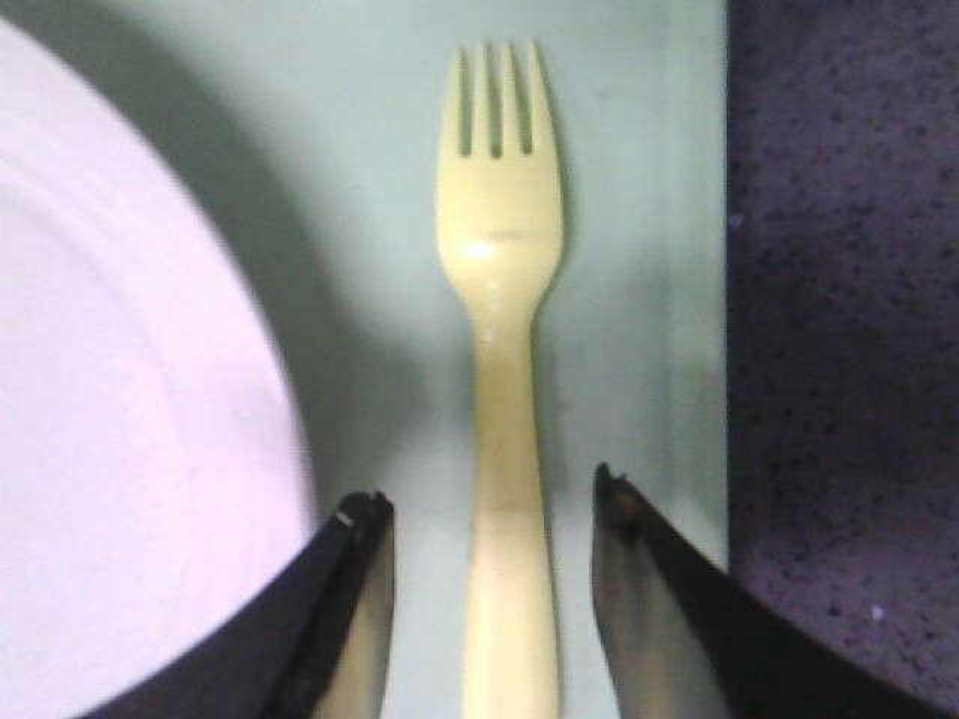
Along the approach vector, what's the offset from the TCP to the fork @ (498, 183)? roughly 4.8cm
